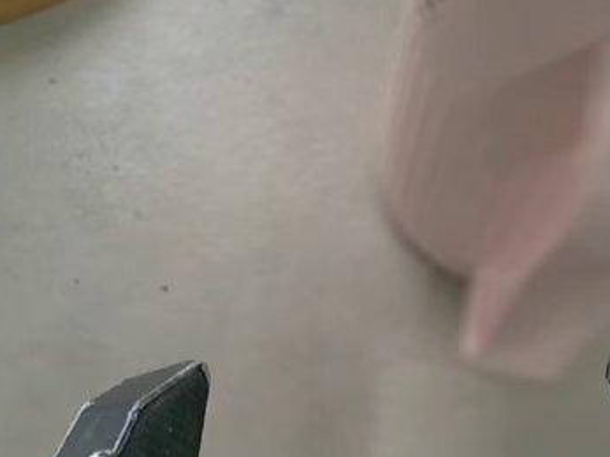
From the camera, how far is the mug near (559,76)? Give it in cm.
I'd estimate 10.4 centimetres.
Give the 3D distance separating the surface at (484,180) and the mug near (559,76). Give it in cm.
About 3.0 centimetres, straight-line.
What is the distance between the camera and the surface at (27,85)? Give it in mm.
188 millimetres from the camera.
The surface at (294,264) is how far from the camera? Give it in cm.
16.6 centimetres.
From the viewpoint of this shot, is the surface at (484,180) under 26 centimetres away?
yes
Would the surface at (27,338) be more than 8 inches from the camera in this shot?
no
